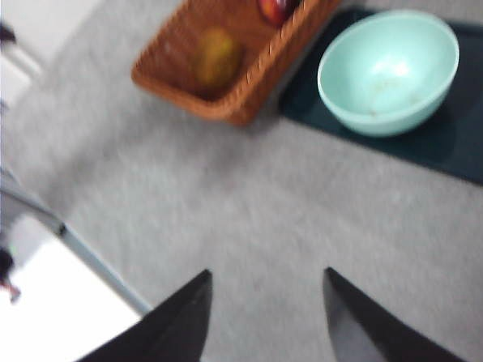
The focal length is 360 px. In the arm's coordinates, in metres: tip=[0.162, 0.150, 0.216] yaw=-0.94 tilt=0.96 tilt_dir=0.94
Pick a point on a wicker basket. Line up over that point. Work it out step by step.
Wicker basket: pixel (244, 88)
Going straight down, the gripper lands at: (368, 352)
Gap right in the picture ~ -0.081 m
Gap up in the picture ~ 0.246 m
Picture right, in the arm's axes = (cos(yaw), sin(yaw)) = (cos(-0.94), sin(-0.94)) = (0.590, -0.808)
Picture up, in the arm's axes = (-sin(yaw), cos(yaw)) = (0.808, 0.590)
Move = gap right * picture right + gap up * picture up = -0.081 * (0.590, -0.808) + 0.246 * (0.808, 0.590) = (0.151, 0.211) m
New position = tip + move = (0.162, 0.150) + (0.151, 0.211) = (0.313, 0.361) m
Distance to move = sqrt(0.151**2 + 0.211**2) = 0.259 m
Lined up before the move (within 0.02 m)? 0.259 >= 0.02, so no
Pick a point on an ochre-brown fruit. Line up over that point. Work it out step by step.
Ochre-brown fruit: pixel (215, 56)
Going straight down, the gripper lands at: (368, 352)
Gap right in the picture ~ -0.124 m
Gap up in the picture ~ 0.321 m
Picture right, in the arm's axes = (cos(yaw), sin(yaw)) = (cos(-0.94), sin(-0.94)) = (0.590, -0.808)
Picture up, in the arm's axes = (-sin(yaw), cos(yaw)) = (0.808, 0.590)
Move = gap right * picture right + gap up * picture up = -0.124 * (0.590, -0.808) + 0.321 * (0.808, 0.590) = (0.186, 0.290) m
New position = tip + move = (0.162, 0.150) + (0.186, 0.290) = (0.348, 0.440) m
Distance to move = sqrt(0.186**2 + 0.290**2) = 0.345 m
Lined up before the move (within 0.02 m)? 0.345 >= 0.02, so no
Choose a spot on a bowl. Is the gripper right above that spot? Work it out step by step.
Bowl: pixel (387, 71)
Going straight down, the gripper lands at: (368, 352)
Gap right in the picture ~ 0.058 m
Gap up in the picture ~ 0.268 m
Picture right, in the arm's axes = (cos(yaw), sin(yaw)) = (cos(-0.94), sin(-0.94)) = (0.590, -0.808)
Picture up, in the arm's axes = (-sin(yaw), cos(yaw)) = (0.808, 0.590)
Move = gap right * picture right + gap up * picture up = 0.058 * (0.590, -0.808) + 0.268 * (0.808, 0.590) = (0.251, 0.111) m
New position = tip + move = (0.162, 0.150) + (0.251, 0.111) = (0.413, 0.261) m
Distance to move = sqrt(0.251**2 + 0.111**2) = 0.274 m
Lined up (within 0.02 m)? 0.274 >= 0.02, so no
